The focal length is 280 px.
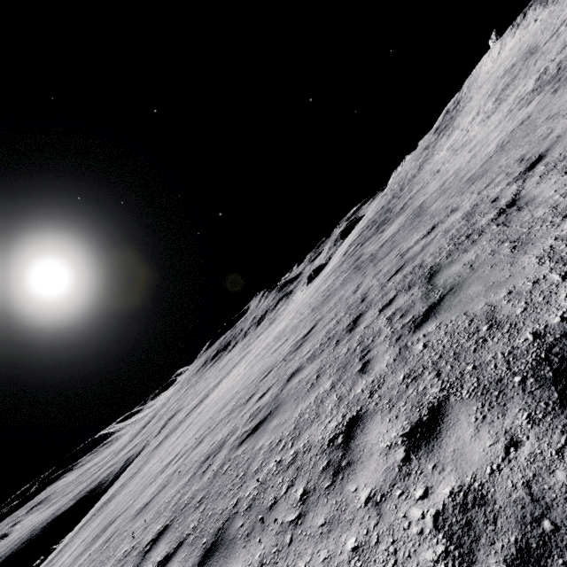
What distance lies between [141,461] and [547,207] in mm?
57529

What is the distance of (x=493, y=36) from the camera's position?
62.5 m

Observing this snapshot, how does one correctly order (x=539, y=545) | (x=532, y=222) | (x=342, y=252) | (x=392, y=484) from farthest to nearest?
(x=342, y=252) > (x=532, y=222) > (x=392, y=484) > (x=539, y=545)

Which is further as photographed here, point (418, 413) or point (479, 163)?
point (479, 163)

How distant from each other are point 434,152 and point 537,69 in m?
23.4

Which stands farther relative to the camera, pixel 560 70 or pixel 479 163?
pixel 560 70

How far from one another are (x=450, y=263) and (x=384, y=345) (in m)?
2.41

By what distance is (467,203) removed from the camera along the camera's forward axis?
909 centimetres

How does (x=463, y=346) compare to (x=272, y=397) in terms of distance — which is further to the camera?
(x=272, y=397)

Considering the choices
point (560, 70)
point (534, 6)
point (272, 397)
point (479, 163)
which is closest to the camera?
point (272, 397)

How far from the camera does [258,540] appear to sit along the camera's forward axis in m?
2.92

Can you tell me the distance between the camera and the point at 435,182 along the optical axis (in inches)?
878

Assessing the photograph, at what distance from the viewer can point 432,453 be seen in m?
2.31

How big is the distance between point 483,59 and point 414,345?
87551 mm

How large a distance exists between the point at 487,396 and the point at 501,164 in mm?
10647

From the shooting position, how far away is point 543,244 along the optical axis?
3758 millimetres

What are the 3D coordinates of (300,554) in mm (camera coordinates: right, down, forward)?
(147, 2303, 2412)

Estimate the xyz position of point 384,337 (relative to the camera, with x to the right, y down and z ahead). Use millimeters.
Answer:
(1785, 951, 5031)

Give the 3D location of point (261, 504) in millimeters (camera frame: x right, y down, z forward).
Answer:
(-264, 2686, 3445)

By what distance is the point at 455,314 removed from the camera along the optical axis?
12.8ft

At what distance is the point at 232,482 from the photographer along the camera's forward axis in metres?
4.53

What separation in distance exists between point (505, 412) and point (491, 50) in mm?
87694

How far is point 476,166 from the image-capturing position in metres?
13.4
